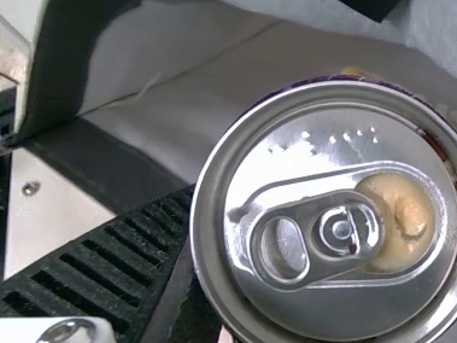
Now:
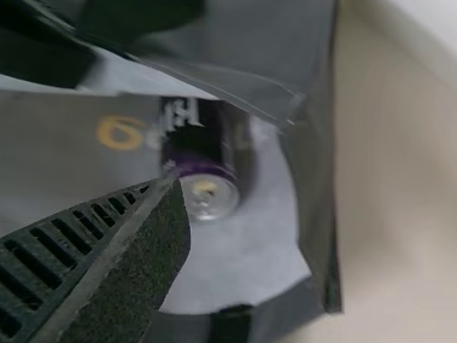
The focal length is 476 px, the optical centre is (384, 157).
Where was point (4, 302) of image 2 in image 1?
on the gripper
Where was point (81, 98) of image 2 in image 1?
[332, 48]
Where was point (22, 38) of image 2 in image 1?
out of view
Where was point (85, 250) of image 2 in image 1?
on the gripper
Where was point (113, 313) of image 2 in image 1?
on the gripper
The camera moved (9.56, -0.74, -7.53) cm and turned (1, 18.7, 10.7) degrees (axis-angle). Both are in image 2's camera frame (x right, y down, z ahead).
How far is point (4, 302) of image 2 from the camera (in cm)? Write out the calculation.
Match in image 1: it moves with the camera, so can't triangulate
Depth by eye ≈ 7.0 cm
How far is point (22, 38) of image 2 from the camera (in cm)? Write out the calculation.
Match in image 1: out of view, so can't triangulate
Depth by eye ≈ 22.1 cm
